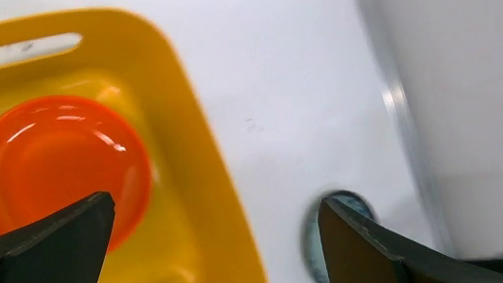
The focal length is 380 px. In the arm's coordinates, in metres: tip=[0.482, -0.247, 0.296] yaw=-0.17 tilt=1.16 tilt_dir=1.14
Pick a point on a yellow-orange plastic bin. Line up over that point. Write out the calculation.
Yellow-orange plastic bin: at (184, 278)
Spot straight below the gripper: (84, 223)
Error right in the picture ≈ 0.112 m
Error up in the picture ≈ -0.058 m
Picture right, in the arm's axes = (cos(yaw), sin(yaw)) = (cos(-0.17), sin(-0.17)) = (0.986, -0.169)
Picture up, in the arm's axes = (-sin(yaw), cos(yaw)) = (0.169, 0.986)
Move = error right * picture right + error up * picture up = 0.112 * (0.986, -0.169) + (-0.058) * (0.169, 0.986) = (0.101, -0.076) m
Goal = tip + move = (0.482, -0.247) + (0.101, -0.076) = (0.583, -0.323) m
Length of the move = sqrt(0.101^2 + (-0.076)^2) = 0.126 m
Lined up before moving (within 0.02 m)? 0.126 >= 0.02, so no
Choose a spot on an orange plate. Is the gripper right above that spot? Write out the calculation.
Orange plate: at (57, 149)
Spot straight below the gripper: (84, 223)
Error right in the picture ≈ -0.036 m
Error up in the picture ≈ 0.062 m
Picture right, in the arm's axes = (cos(yaw), sin(yaw)) = (cos(-0.17), sin(-0.17)) = (0.986, -0.169)
Picture up, in the arm's axes = (-sin(yaw), cos(yaw)) = (0.169, 0.986)
Move = error right * picture right + error up * picture up = -0.036 * (0.986, -0.169) + 0.062 * (0.169, 0.986) = (-0.025, 0.067) m
Goal = tip + move = (0.482, -0.247) + (-0.025, 0.067) = (0.457, -0.180) m
Length of the move = sqrt((-0.025)^2 + 0.067^2) = 0.072 m
Lined up (within 0.02 m)? 0.072 >= 0.02, so no
